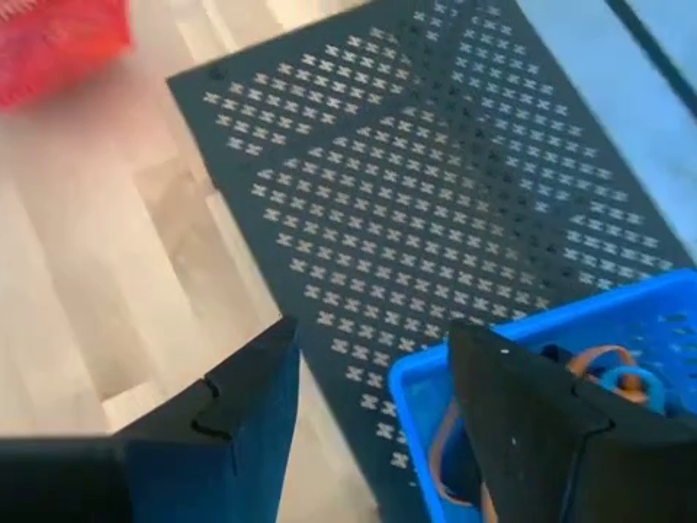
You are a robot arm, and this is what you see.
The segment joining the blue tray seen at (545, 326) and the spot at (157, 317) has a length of 30.2 cm.
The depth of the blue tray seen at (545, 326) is 21.6 cm.
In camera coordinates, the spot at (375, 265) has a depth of 26.0 cm.
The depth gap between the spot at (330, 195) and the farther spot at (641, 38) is 130.3 cm.
